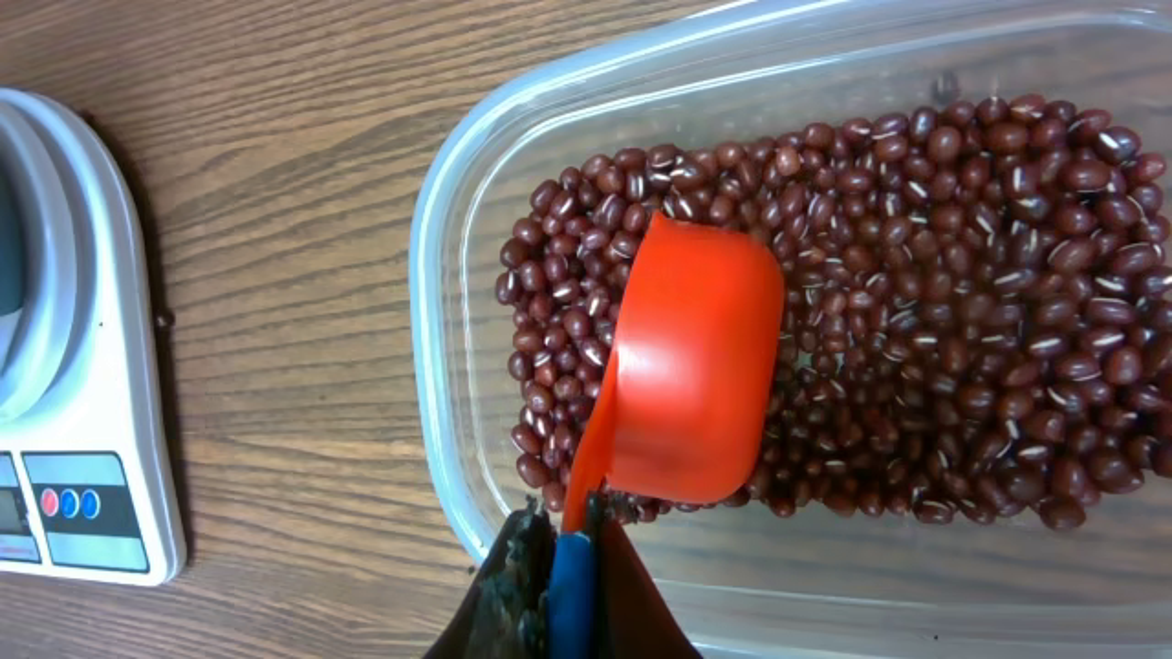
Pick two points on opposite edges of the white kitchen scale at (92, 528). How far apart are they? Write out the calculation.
True size ≈ 19.6 cm
Opposite edges: (93, 134), (93, 579)
Size in the image = 579 - 134 = 445 px
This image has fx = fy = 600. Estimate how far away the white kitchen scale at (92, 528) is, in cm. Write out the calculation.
Depth = focal length × true size / size in the image = 600 × 19.6 / 445 = 26.4 cm
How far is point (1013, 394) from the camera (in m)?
0.124
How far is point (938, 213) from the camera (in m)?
0.129
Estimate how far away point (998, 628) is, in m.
0.158
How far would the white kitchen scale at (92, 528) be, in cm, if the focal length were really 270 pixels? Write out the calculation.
Depth = focal length × true size / size in the image = 270 × 19.6 / 445 = 11.9 cm
